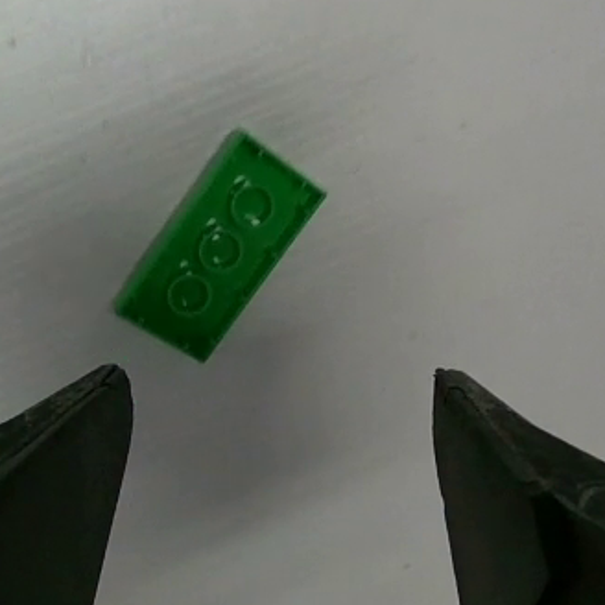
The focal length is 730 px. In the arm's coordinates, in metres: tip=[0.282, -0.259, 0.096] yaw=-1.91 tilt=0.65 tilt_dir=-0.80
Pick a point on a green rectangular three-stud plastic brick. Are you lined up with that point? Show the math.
Green rectangular three-stud plastic brick: at (242, 213)
Spot straight below the gripper: (210, 288)
Error right in the image ≈ 0.010 m
Error up in the image ≈ 0.022 m
Image right, in the arm's axes = (cos(yaw), sin(yaw)) = (cos(-1.91), sin(-1.91)) = (-0.333, -0.943)
Image up, in the arm's axes = (-sin(yaw), cos(yaw)) = (0.943, -0.333)
Move = error right × image right + error up × image up = 0.010 × (-0.333, -0.943) + 0.022 × (0.943, -0.333) = (0.017, -0.017) m
Goal = tip + move = (0.282, -0.259) + (0.017, -0.017) = (0.299, -0.276) m
Distance to move = √(0.017² + (-0.017)²) = 0.024 m
Lined up (within 0.02 m)? 0.024 ≥ 0.02, so no
